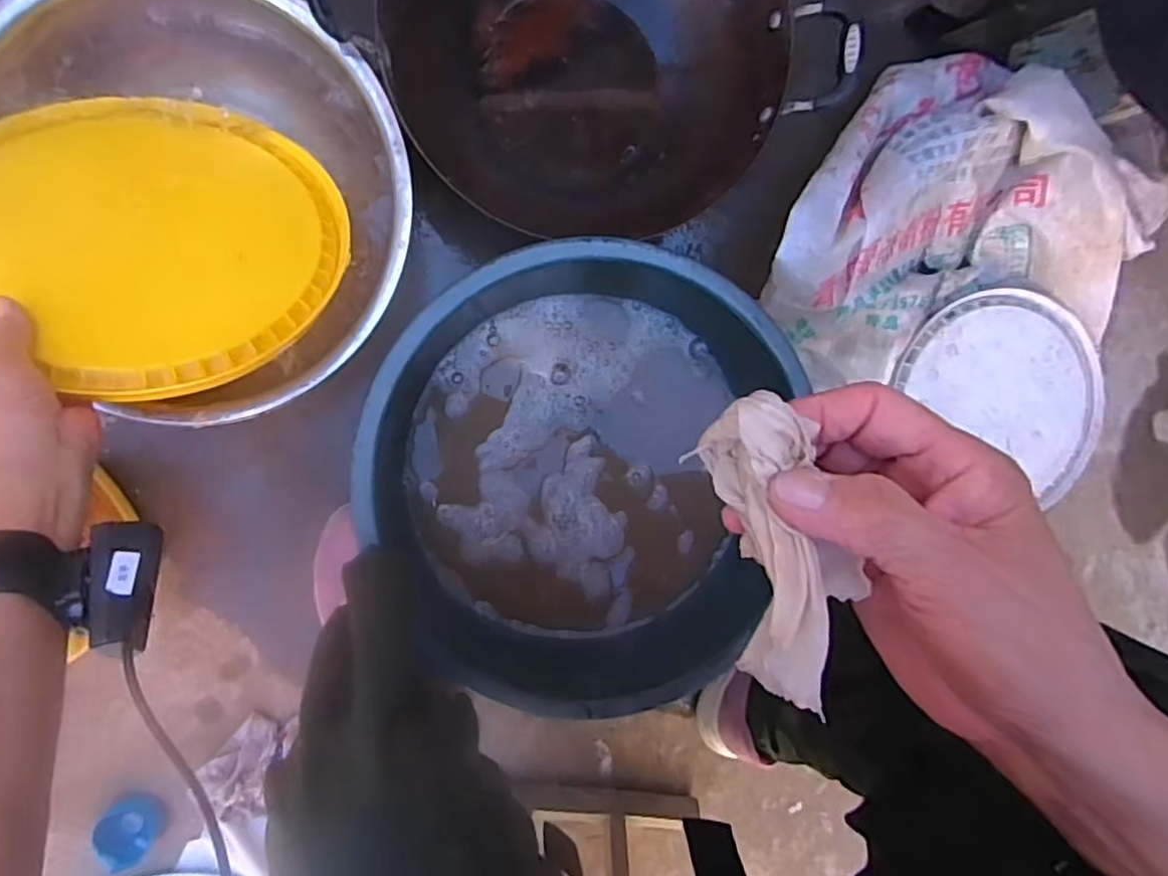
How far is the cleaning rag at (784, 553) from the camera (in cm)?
22.6
